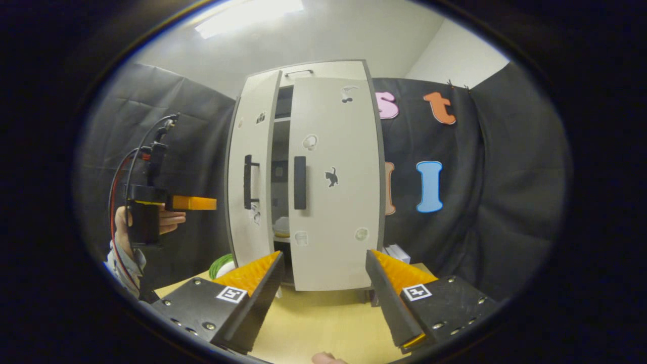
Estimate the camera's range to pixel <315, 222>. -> approximately 17.2 inches
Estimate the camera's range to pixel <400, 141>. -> approximately 32.2 inches
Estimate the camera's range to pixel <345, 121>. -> approximately 17.7 inches
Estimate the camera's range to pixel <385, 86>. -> approximately 32.8 inches
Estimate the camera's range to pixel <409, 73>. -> approximately 65.2 inches
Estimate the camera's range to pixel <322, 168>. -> approximately 17.5 inches
